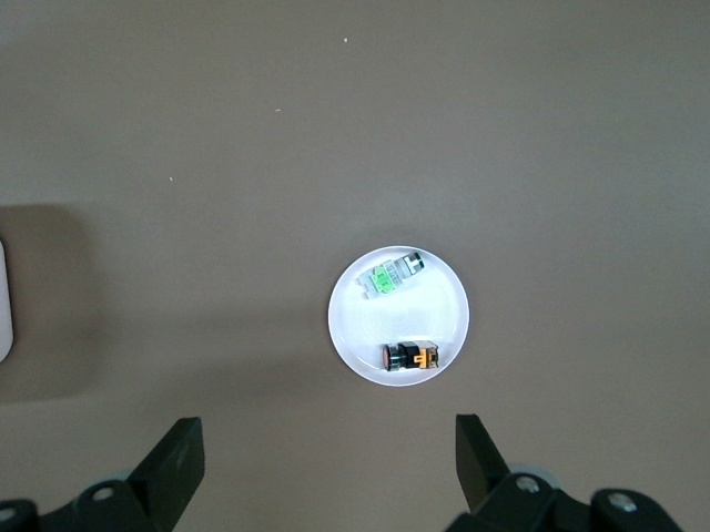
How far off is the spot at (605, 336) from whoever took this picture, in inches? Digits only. 23.0
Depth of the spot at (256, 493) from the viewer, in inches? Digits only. 22.8
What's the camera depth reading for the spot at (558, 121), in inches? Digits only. 22.6
